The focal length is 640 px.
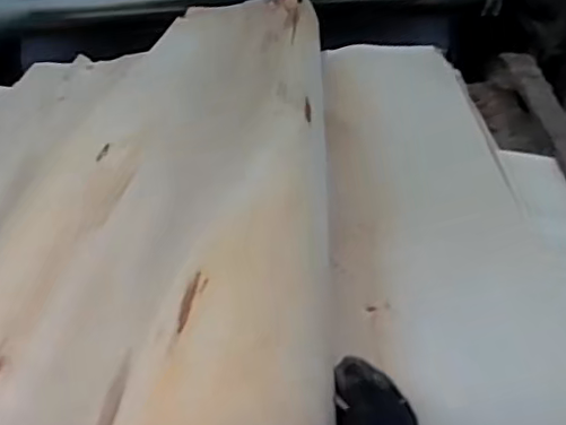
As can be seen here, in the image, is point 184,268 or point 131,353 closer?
point 131,353

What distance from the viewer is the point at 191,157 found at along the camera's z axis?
66.9cm

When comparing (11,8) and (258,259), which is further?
(11,8)

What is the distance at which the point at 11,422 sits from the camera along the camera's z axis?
0.43 meters

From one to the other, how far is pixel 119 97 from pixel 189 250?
1.073ft

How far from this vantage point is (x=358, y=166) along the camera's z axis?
96.6 centimetres

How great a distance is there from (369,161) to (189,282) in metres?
0.51

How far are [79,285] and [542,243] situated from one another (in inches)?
22.50

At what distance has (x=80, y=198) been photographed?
0.63 meters

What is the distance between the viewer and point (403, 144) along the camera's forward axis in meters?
1.00

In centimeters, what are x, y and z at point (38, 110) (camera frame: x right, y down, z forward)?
(-43.0, -18.1, 107.1)

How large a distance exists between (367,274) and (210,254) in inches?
11.12

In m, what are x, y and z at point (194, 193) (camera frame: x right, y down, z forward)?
(-0.088, -0.018, 0.622)

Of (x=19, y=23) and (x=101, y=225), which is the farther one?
(x=19, y=23)

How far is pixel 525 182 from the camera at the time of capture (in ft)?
3.13

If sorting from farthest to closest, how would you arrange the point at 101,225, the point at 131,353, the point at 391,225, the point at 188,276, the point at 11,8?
the point at 11,8 → the point at 391,225 → the point at 101,225 → the point at 188,276 → the point at 131,353

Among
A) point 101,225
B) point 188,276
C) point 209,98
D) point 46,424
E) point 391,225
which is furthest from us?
point 391,225

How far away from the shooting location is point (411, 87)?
3.657ft

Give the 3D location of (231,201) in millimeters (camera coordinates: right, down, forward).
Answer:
(-52, -10, 615)

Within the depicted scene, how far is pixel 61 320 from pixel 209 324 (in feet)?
0.41

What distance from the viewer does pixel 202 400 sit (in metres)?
0.43

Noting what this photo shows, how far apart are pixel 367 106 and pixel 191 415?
0.76 meters

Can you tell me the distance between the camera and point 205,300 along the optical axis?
513 mm
